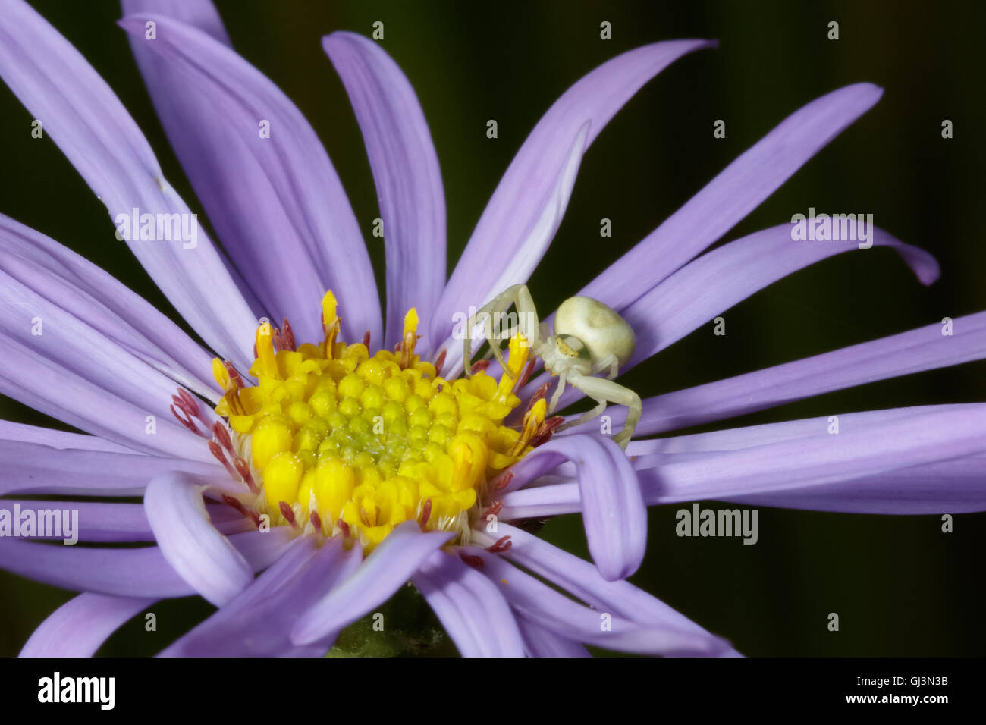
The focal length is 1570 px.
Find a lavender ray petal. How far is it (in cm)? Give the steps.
Location: (277, 171)
Edges: (167, 18), (375, 337)
Span in pixels = sqrt((375 - 167)^2 + (337 - 18)^2) = 381 px
True span ≈ 1.6 cm
Depth = focal length * true span / span in pixels = 1570 * 1.6 / 381 = 6.6 cm
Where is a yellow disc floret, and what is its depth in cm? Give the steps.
Location: (370, 434)
Edges: (216, 410), (529, 449)
Span in pixels = sqrt((529 - 216)^2 + (449 - 410)^2) = 315 px
True span ≈ 1.2 cm
Depth = focal length * true span / span in pixels = 1570 * 1.2 / 315 = 6.0 cm
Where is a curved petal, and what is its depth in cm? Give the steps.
Location: (736, 286)
Edges: (532, 384), (887, 233)
Span in pixels = sqrt((887 - 532)^2 + (384 - 233)^2) = 386 px
True span ≈ 1.5 cm
Depth = focal length * true span / span in pixels = 1570 * 1.5 / 386 = 6.1 cm
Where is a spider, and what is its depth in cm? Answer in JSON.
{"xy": [569, 349], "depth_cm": 5.8}
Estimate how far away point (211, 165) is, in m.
0.064
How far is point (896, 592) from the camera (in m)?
0.062
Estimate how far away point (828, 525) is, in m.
0.062
